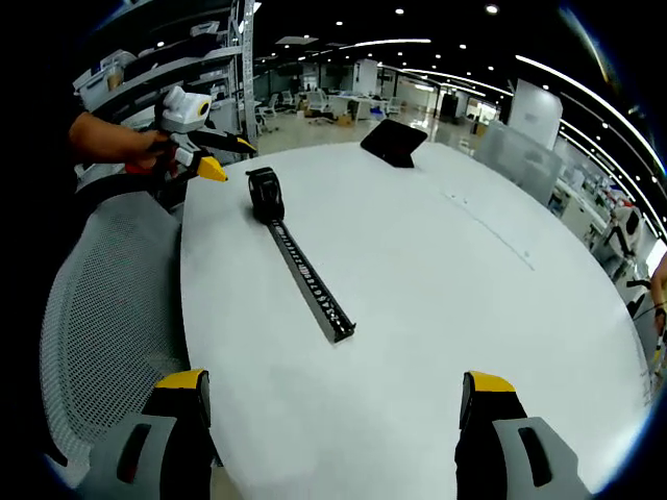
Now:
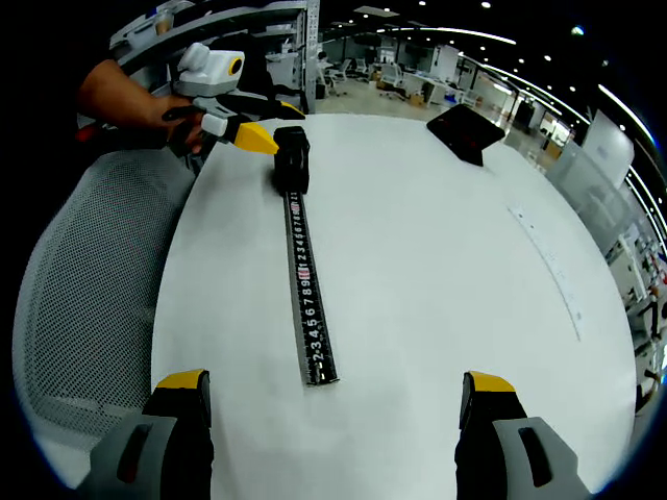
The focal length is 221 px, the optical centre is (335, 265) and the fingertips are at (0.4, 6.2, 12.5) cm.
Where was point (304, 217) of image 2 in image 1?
[289, 236]
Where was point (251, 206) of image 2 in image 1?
[242, 236]
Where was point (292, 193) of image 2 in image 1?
[273, 220]
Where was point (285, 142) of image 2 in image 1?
[258, 181]
